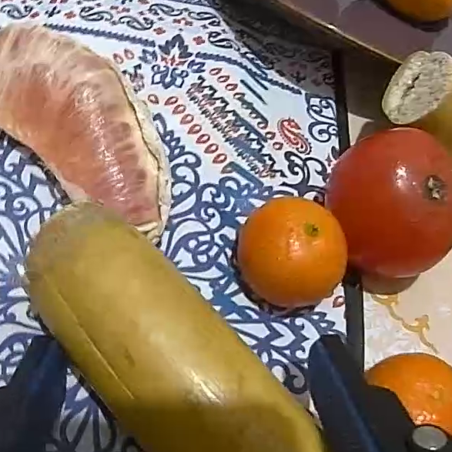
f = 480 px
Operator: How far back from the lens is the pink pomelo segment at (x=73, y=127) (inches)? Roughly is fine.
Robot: 6in
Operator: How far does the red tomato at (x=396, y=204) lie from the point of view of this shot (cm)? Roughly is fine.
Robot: 13cm
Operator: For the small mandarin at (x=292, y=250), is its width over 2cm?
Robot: yes
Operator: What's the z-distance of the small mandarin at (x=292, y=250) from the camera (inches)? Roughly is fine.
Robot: 5in
